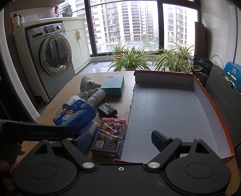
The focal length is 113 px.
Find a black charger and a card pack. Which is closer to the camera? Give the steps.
Black charger: at (107, 110), depth ≈ 28.4 cm
Card pack: at (110, 137), depth ≈ 22.4 cm
Depths: 22.4 < 28.4
Closer to the camera: card pack
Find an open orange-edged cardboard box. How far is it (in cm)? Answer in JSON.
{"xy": [170, 108], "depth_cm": 29.4}
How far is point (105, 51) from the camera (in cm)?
191.1
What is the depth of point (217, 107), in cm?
61.5
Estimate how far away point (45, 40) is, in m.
0.774
